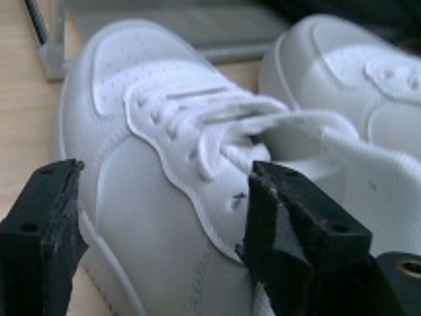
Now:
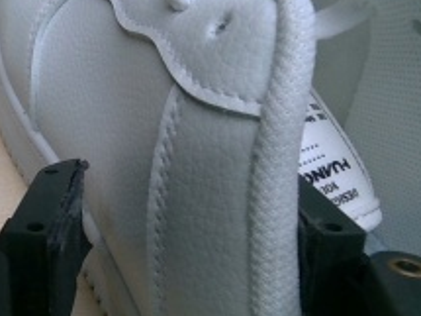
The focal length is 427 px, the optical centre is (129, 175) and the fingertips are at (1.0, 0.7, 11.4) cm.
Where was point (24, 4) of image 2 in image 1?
[90, 138]
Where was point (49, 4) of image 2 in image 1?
[110, 143]
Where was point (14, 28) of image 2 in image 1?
[82, 155]
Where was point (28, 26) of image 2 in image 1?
[93, 156]
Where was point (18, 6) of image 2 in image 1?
[85, 138]
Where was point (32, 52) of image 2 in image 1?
[97, 177]
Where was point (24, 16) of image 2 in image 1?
[90, 147]
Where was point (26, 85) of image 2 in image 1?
[92, 201]
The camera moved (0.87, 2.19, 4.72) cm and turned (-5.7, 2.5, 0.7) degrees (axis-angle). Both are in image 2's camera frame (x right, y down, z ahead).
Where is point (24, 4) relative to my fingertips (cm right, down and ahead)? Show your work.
In image 1: (90, 138)
Lens distortion: small
With the camera's turn undone = (90, 138) rotated by (5.7, -2.5, -0.7) degrees = (70, 95)
Parallax in y = 95 - 4 = 91 px
Pixels from centre = 95 - 175 = -80 px
Depth = (focal length × move down - pixels from centre × move ahead) / parallax = (427 × 2.19 - (-80) × 4.72) / 91 = (935.13 - (-377.6)) / 91 = 1312.73 / 91 = 14.4 cm
Right of the camera = (x - centre x) × depth / focal length = (24 - 129) × 14.4 / 427 = -3.5 cm
Down from the camera = (y - centre y) × depth / focal length = (4 - 175) × 14.4 / 427 = -5.8 cm
From the fingertips = (right, down, depth) - fingertips = (-3.5, -5.8, 14.4) - (1.0, 0.7, 11.4) = (-4.5, -6.5, 3.0) cm
If I closed now, would that point be between the fingertips? no
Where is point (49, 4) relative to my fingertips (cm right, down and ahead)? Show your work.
In image 1: (110, 143)
Lens distortion: small
With the camera's turn undone = (110, 143) rotated by (5.7, -2.5, -0.7) degrees = (90, 100)
Parallax in y = 100 - 4 = 96 px
Pixels from centre = 100 - 175 = -75 px
Depth = (focal length × move down - pixels from centre × move ahead) / parallax = (427 × 2.19 - (-75) × 4.72) / 96 = (935.13 - (-354)) / 96 = 1289.13 / 96 = 13.4 cm
Right of the camera = (x - centre x) × depth / focal length = (49 - 129) × 13.4 / 427 = -2.5 cm
Down from the camera = (y - centre y) × depth / focal length = (4 - 175) × 13.4 / 427 = -5.4 cm
From the fingertips = (right, down, depth) - fingertips = (-2.5, -5.4, 13.4) - (1.0, 0.7, 11.4) = (-3.5, -6.1, 2.0) cm
If I closed now, would that point be between the fingertips? no
